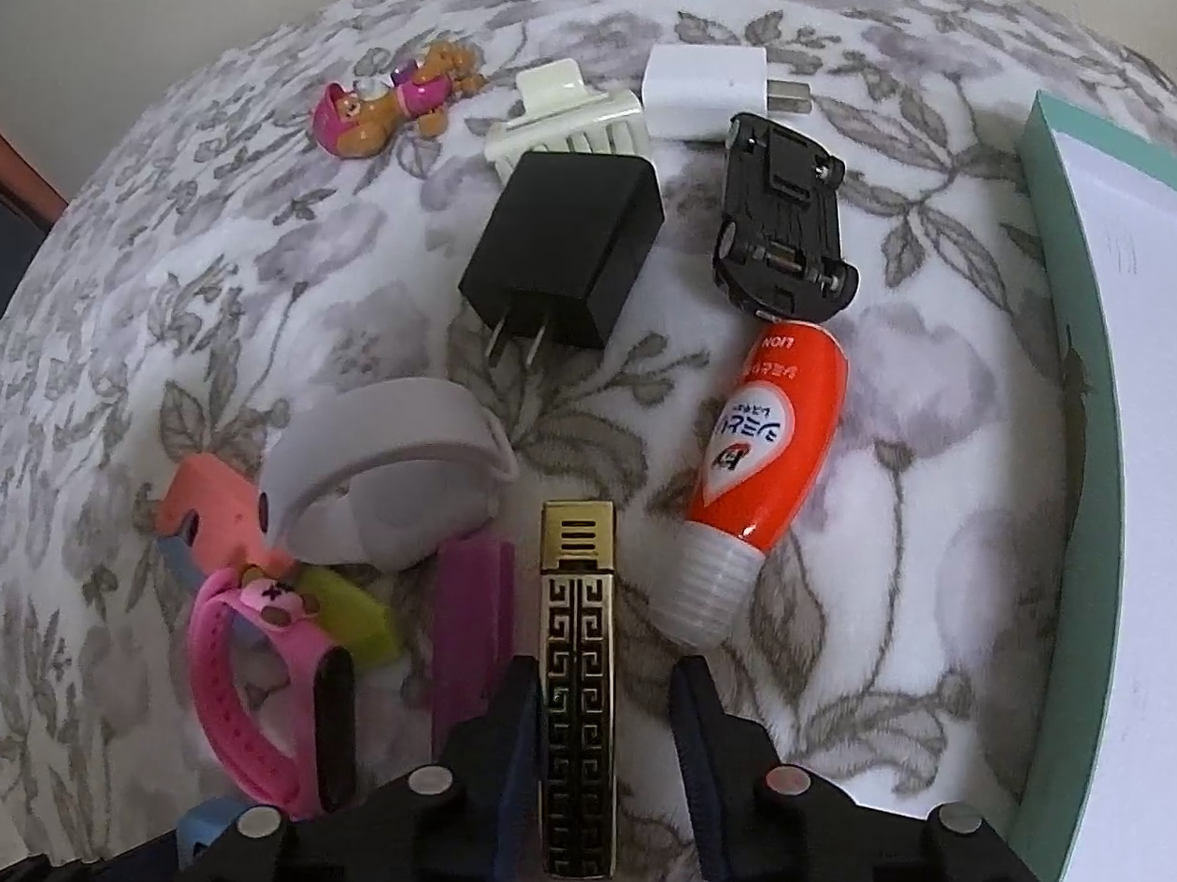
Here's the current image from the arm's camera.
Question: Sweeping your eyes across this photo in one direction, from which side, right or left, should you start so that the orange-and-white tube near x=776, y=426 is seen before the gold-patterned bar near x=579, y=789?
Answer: right

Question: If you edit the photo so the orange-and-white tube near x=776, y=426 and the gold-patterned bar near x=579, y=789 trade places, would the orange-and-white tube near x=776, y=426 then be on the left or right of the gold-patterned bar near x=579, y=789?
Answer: left

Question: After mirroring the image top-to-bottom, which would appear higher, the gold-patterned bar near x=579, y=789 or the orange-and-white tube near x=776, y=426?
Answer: the gold-patterned bar

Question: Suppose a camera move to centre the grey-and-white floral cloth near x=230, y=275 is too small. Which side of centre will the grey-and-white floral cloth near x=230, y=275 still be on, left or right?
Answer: left

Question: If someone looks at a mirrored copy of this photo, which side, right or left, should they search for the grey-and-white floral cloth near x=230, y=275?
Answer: right

